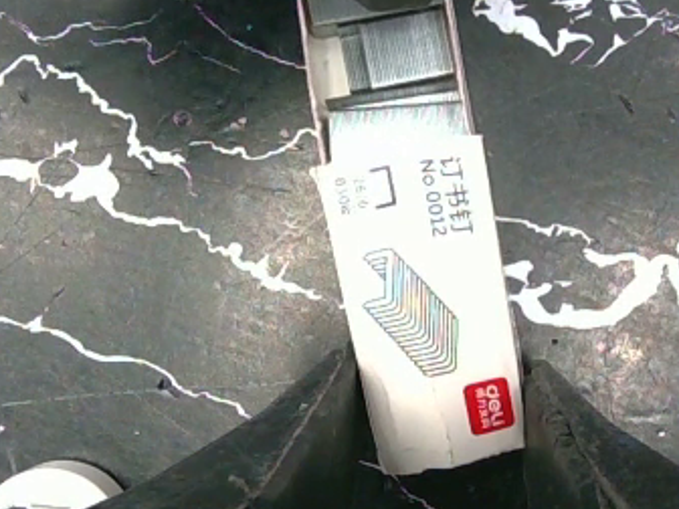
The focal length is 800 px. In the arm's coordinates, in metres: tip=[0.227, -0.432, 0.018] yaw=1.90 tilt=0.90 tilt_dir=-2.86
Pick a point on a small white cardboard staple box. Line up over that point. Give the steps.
Small white cardboard staple box: at (417, 283)
Going straight down, the gripper lands at: (438, 378)
Gap right in the image ≈ -0.005 m
Gap up in the image ≈ 0.017 m
Image right, in the arm's axes = (cos(yaw), sin(yaw)) = (cos(1.90), sin(1.90)) = (-0.323, 0.946)
Image up, in the arm's axes = (-sin(yaw), cos(yaw)) = (-0.946, -0.323)
Move = gap right * image right + gap up * image up = -0.005 * (-0.323, 0.946) + 0.017 * (-0.946, -0.323) = (-0.014, -0.010) m
Goal = tip + move = (0.227, -0.432) + (-0.014, -0.010) = (0.213, -0.442) m
Length of the move = sqrt((-0.014)^2 + (-0.010)^2) = 0.017 m
Lined up before the move (within 0.02 m)? 0.017 < 0.02, so yes
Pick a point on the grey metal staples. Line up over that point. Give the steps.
Grey metal staples: at (389, 61)
Going straight down, the gripper lands at: (438, 378)
Gap right in the image ≈ -0.009 m
Gap up in the image ≈ 0.058 m
Image right, in the arm's axes = (cos(yaw), sin(yaw)) = (cos(1.90), sin(1.90)) = (-0.323, 0.946)
Image up, in the arm's axes = (-sin(yaw), cos(yaw)) = (-0.946, -0.323)
Move = gap right * image right + gap up * image up = -0.009 * (-0.323, 0.946) + 0.058 * (-0.946, -0.323) = (-0.052, -0.027) m
Goal = tip + move = (0.227, -0.432) + (-0.052, -0.027) = (0.175, -0.459) m
Length of the move = sqrt((-0.052)^2 + (-0.027)^2) = 0.059 m
Lined up before the move (within 0.02 m)? 0.059 >= 0.02, so no
